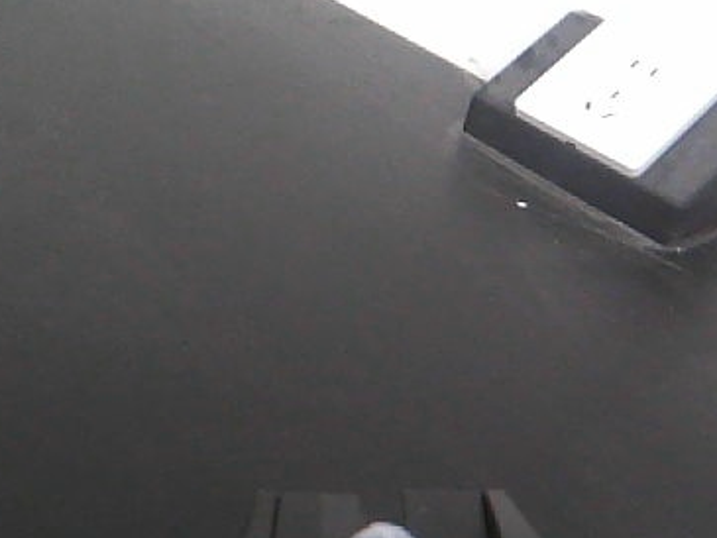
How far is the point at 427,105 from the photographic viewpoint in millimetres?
604

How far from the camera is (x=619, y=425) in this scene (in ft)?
1.17

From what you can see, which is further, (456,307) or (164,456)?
(456,307)

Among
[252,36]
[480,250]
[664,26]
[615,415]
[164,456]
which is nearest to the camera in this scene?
[164,456]

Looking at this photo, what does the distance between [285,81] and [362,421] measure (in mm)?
311

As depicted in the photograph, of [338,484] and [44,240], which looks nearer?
[338,484]

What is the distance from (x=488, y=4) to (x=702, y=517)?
0.42 meters

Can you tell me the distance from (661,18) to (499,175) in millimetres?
136

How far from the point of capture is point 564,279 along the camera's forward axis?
44.6 cm

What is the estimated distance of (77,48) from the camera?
568 mm

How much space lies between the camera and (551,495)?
315mm

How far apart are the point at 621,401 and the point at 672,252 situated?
0.484ft

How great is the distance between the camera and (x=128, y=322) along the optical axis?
1.147 feet

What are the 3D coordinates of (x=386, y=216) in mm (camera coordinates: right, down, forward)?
(13, -25, 464)

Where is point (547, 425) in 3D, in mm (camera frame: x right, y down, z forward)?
(68, 57, 348)

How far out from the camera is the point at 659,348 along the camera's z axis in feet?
1.35

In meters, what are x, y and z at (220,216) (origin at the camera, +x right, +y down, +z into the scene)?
(-0.061, -0.023, 0.431)

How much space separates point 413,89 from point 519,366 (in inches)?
11.41

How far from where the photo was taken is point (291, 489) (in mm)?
293

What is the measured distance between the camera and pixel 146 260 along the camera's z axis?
38.9 centimetres

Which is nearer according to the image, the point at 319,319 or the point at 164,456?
the point at 164,456

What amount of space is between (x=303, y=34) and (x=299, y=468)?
0.43 meters

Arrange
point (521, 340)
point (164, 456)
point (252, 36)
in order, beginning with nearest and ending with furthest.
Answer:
point (164, 456)
point (521, 340)
point (252, 36)
